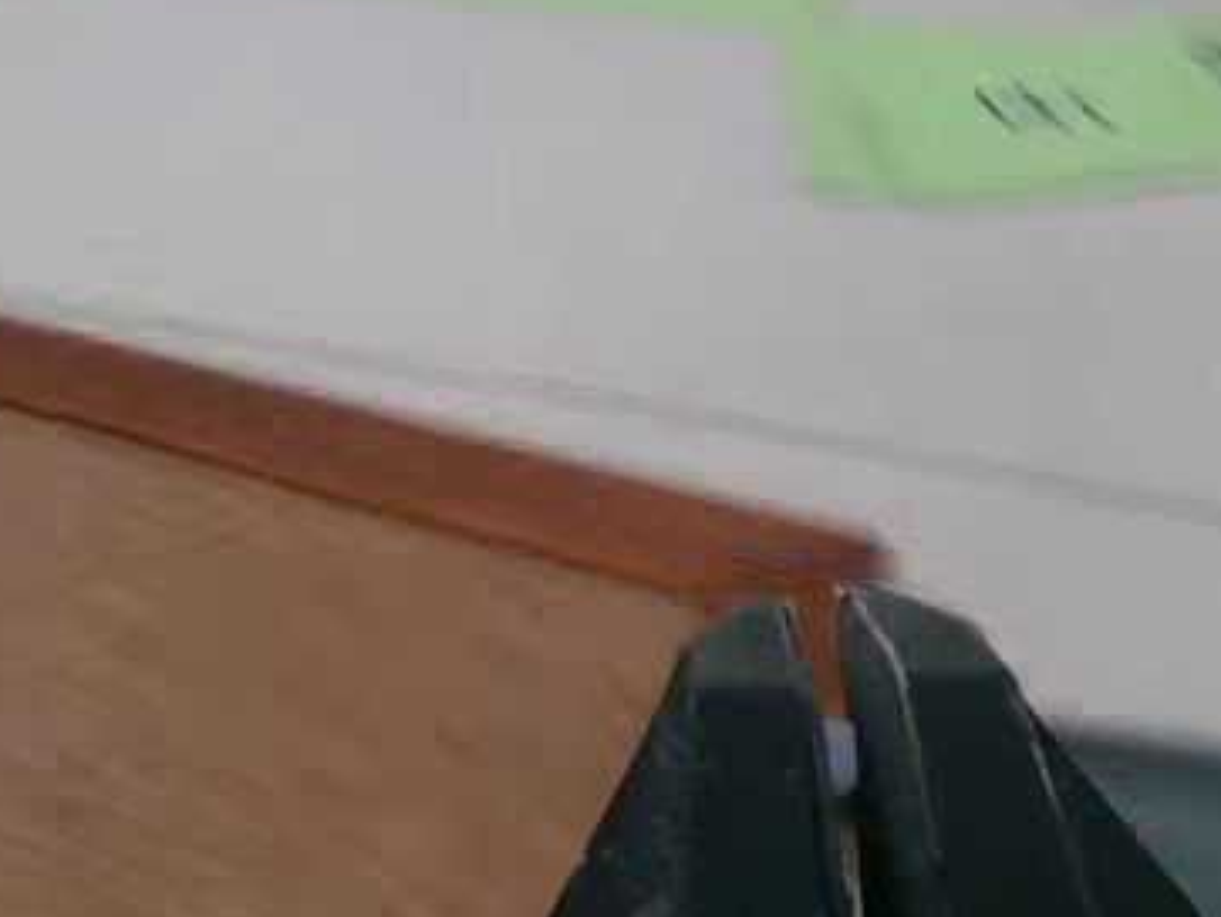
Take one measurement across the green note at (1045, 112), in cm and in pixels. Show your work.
Real size ~ 9.2 cm
Opposite edges: (804, 115), (1212, 111)
Size in pixels = sqrt((1212 - 804)**2 + (115 - 111)**2) = 408 px
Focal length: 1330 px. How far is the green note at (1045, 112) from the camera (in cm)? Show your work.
Distance from the camera = focal length * real size / size in pixels = 1330 * 9.2 / 408 = 30.0 cm
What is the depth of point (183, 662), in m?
0.173
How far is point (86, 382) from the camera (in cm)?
21.4
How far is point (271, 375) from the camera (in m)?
0.230
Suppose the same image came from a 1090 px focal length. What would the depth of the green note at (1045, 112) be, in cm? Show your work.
Distance from the camera = focal length * real size / size in pixels = 1090 * 9.2 / 408 = 24.6 cm
